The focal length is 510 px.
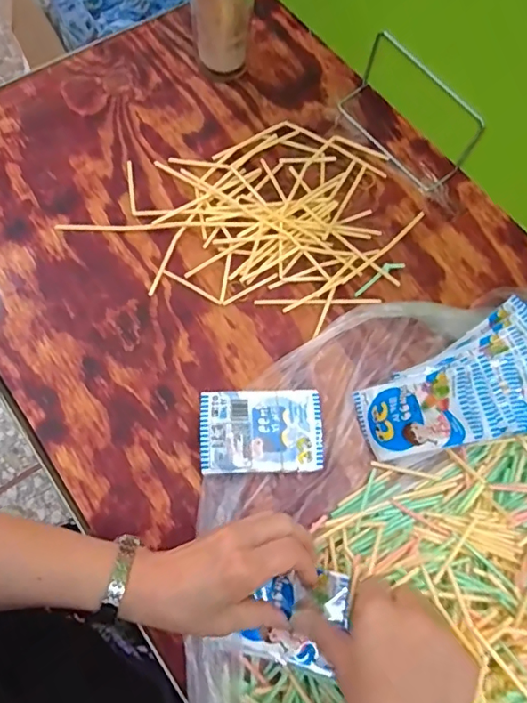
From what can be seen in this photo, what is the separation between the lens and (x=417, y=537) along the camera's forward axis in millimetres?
422

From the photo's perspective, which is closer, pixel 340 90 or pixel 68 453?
pixel 68 453

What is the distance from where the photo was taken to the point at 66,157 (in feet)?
1.72

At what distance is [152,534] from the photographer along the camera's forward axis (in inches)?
17.00

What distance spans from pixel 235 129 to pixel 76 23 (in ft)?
1.47

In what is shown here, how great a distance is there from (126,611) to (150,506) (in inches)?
4.10

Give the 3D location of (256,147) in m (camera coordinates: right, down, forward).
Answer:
(-0.007, -0.219, 0.544)

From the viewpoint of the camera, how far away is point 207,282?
50.0cm

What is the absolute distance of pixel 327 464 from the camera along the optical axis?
1.481 feet

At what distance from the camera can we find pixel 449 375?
41.6 centimetres

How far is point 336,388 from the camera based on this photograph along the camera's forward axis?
477 mm

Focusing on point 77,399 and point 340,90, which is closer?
point 77,399

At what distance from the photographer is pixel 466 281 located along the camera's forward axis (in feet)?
1.72

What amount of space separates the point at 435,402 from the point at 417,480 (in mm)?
84

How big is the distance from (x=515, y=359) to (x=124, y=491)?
363mm

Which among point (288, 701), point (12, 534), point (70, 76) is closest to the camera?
point (12, 534)

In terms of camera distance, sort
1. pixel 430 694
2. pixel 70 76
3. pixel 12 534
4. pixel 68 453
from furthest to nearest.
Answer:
pixel 70 76
pixel 68 453
pixel 12 534
pixel 430 694

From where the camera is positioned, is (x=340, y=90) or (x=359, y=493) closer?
(x=359, y=493)

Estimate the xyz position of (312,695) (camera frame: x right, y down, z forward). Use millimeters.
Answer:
(36, 259, 381)

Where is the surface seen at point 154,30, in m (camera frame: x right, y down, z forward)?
(-0.125, -0.368, 0.581)

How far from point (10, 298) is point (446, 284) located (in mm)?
433

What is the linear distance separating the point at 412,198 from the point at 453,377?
0.23 metres

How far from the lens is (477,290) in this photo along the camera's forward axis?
1.717ft
